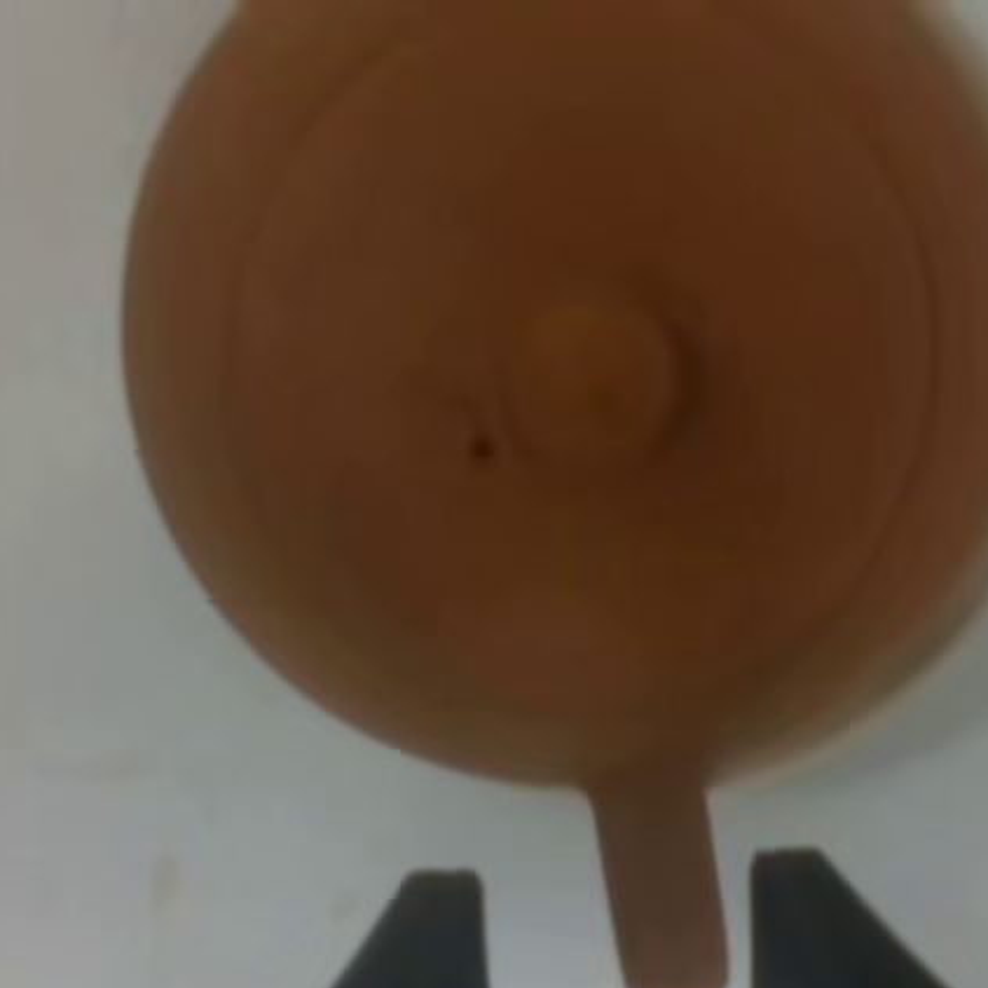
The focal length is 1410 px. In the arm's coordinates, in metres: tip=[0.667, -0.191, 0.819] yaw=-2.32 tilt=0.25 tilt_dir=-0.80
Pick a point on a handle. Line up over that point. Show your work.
Handle: at (652, 813)
Going straight down, the gripper lands at: (573, 735)
Error right in the picture ≈ 0.011 m
Error up in the picture ≈ -0.012 m
Picture right, in the arm's axes = (cos(yaw), sin(yaw)) = (cos(-2.32), sin(-2.32)) = (-0.681, -0.732)
Picture up, in the arm's axes = (-sin(yaw), cos(yaw)) = (0.732, -0.681)
Move = error right * picture right + error up * picture up = 0.011 * (-0.681, -0.732) + (-0.012) * (0.732, -0.681) = (-0.016, 0.000) m
Goal = tip + move = (0.667, -0.191) + (-0.016, 0.000) = (0.651, -0.191) m
Length of the move = sqrt((-0.016)^2 + 0.000^2) = 0.016 m
Already lined up (within 0.02 m)? 0.016 < 0.02, so yes
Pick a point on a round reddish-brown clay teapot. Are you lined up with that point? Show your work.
Round reddish-brown clay teapot: at (495, 310)
Going straight down, the gripper lands at: (573, 735)
Error right in the picture ≈ -0.009 m
Error up in the picture ≈ 0.054 m
Picture right, in the arm's axes = (cos(yaw), sin(yaw)) = (cos(-2.32), sin(-2.32)) = (-0.681, -0.732)
Picture up, in the arm's axes = (-sin(yaw), cos(yaw)) = (0.732, -0.681)
Move = error right * picture right + error up * picture up = -0.009 * (-0.681, -0.732) + 0.054 * (0.732, -0.681) = (0.046, -0.030) m
Goal = tip + move = (0.667, -0.191) + (0.046, -0.030) = (0.713, -0.221) m
Length of the move = sqrt(0.046^2 + (-0.030)^2) = 0.055 m
Lined up (within 0.02 m)? 0.055 >= 0.02, so no
